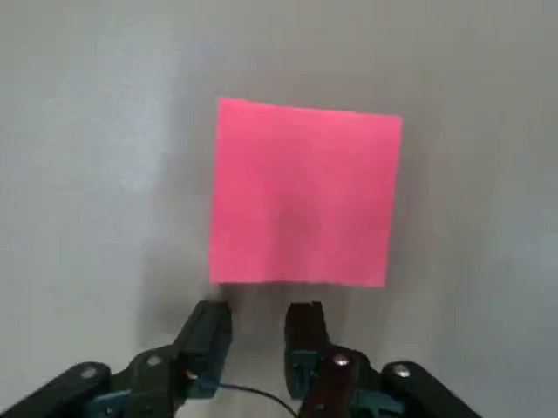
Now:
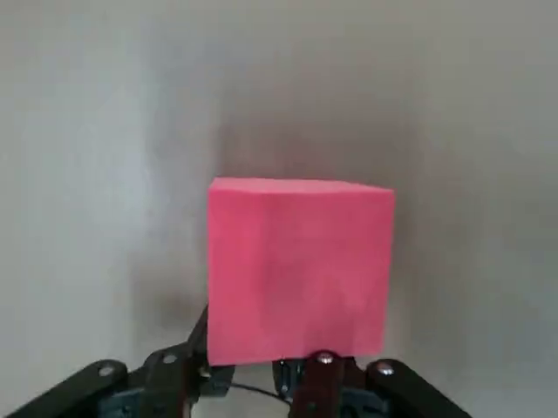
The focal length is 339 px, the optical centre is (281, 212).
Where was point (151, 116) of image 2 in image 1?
out of view
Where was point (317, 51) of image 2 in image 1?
out of view
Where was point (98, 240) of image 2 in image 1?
[104, 20]
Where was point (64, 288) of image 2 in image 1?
[62, 66]
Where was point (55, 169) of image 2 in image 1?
out of view
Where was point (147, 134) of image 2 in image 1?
out of view
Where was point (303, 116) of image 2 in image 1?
out of view
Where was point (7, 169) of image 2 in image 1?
out of view
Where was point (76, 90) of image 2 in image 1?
out of view
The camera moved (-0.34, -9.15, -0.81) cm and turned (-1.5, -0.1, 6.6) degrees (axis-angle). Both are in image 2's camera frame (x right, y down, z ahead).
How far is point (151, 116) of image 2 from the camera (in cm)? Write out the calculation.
Same point in image 1: out of view, so can't triangulate
Depth by eye ~ 14.9 cm
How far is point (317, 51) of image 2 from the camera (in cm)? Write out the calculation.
Same point in image 1: out of view, so can't triangulate
Depth by eye ~ 15.7 cm
